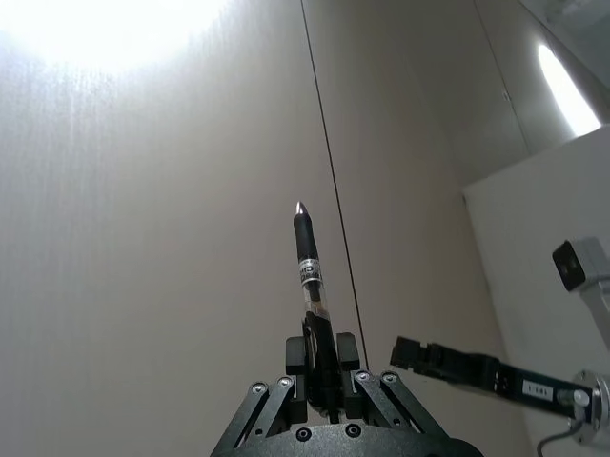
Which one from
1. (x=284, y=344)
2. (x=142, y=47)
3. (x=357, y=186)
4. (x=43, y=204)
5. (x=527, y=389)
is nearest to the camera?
(x=527, y=389)

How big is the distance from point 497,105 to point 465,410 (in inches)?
34.20

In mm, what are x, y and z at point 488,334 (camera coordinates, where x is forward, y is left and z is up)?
(791, -385, -237)

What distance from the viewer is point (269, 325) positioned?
504 mm

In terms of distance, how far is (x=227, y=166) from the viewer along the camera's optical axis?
0.560m

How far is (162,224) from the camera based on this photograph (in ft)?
1.543

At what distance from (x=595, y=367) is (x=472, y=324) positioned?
0.217m

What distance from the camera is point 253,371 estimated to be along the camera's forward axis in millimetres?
467

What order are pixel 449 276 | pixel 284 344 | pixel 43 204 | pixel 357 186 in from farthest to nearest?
1. pixel 449 276
2. pixel 357 186
3. pixel 284 344
4. pixel 43 204

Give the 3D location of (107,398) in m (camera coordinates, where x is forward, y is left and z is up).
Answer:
(0.370, 0.199, -0.175)

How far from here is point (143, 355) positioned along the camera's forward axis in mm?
403

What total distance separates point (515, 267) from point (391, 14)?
77.2 centimetres

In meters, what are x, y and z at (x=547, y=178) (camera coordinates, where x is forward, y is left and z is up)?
(0.794, -0.514, 0.096)

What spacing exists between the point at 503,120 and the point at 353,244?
72.4cm

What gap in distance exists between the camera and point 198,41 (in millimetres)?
621

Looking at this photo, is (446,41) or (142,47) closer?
(142,47)

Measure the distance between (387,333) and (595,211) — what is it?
47.8cm

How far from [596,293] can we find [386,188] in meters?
0.462

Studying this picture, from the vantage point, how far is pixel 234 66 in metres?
0.649

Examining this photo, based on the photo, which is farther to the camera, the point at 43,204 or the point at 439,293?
the point at 439,293

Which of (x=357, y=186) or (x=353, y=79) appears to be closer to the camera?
(x=357, y=186)

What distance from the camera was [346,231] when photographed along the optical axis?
65.6 cm

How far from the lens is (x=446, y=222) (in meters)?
0.851
